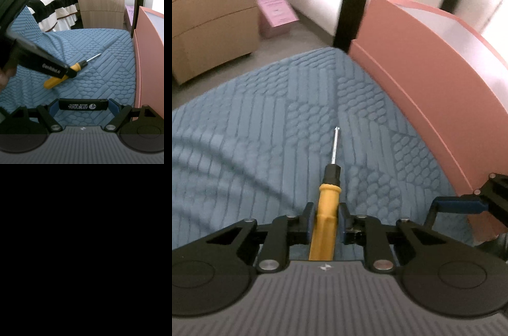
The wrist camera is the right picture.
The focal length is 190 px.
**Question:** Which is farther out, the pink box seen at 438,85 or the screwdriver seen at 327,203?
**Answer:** pink box

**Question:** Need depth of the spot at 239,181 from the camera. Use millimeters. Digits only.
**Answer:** 157

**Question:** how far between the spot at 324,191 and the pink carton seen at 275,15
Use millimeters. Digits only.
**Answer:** 975

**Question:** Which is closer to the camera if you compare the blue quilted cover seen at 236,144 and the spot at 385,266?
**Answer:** spot at 385,266

